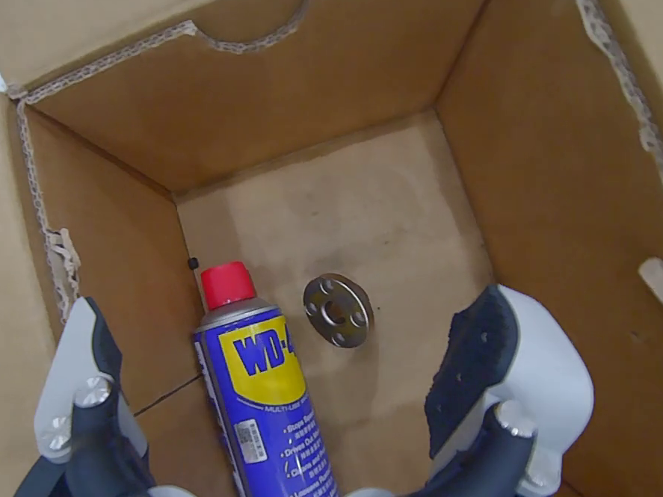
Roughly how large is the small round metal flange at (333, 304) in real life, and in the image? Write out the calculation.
True size ≈ 5.4 cm
Edges: (310, 281), (366, 337)
Apparent size = √((366 - 310)² + (337 - 281)²) = 79 px
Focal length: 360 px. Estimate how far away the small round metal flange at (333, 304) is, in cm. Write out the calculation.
Depth = focal length × true size / apparent size = 360 × 5.4 / 79 = 24.6 cm
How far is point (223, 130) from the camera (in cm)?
21.8
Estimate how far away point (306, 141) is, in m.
0.27
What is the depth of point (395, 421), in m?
0.27
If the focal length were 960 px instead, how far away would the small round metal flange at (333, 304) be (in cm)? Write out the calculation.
Depth = focal length × true size / apparent size = 960 × 5.4 / 79 = 65.6 cm
